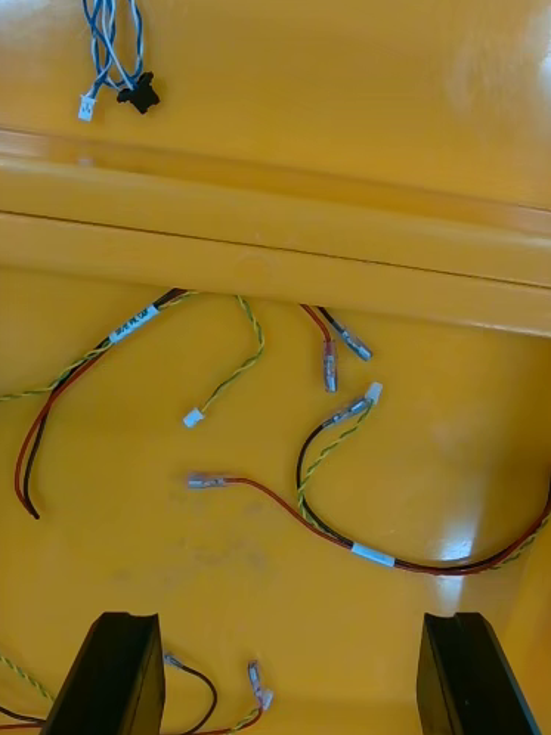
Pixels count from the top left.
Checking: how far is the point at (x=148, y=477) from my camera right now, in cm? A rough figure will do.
Its depth is about 27 centimetres.
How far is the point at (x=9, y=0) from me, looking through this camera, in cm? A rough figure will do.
20 centimetres.
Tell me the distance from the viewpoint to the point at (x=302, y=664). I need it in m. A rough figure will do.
Roughly 0.31 metres from the viewpoint.
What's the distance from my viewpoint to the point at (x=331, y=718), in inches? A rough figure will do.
13 inches, roughly.
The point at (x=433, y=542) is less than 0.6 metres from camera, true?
yep
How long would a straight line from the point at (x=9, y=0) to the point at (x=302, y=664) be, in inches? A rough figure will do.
Roughly 13 inches in a straight line.
